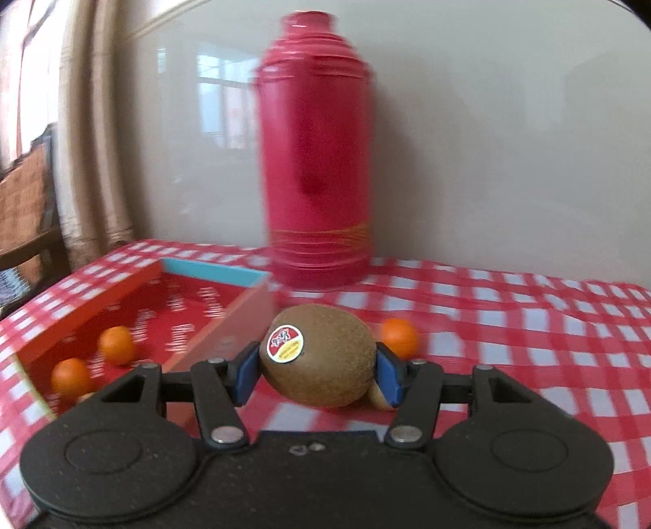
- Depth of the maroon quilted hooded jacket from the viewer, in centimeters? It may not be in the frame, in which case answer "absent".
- absent
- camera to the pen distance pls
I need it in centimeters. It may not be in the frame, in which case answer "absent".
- absent
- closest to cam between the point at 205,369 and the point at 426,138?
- the point at 205,369
